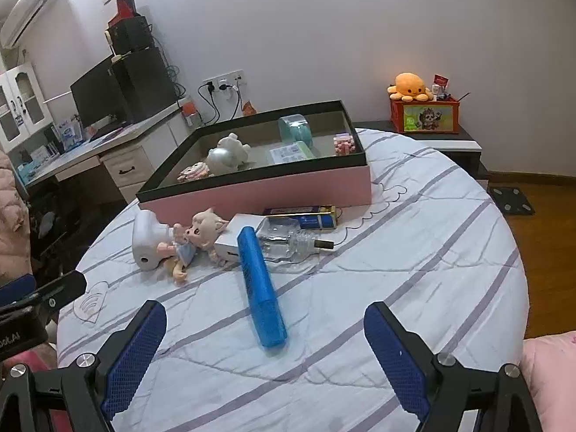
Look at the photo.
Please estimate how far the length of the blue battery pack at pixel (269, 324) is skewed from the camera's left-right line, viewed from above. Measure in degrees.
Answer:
around 77 degrees
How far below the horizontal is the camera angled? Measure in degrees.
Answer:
around 35 degrees
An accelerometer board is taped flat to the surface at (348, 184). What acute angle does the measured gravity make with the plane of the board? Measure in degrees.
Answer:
around 3 degrees
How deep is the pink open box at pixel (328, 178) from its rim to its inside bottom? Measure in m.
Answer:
around 0.050 meters
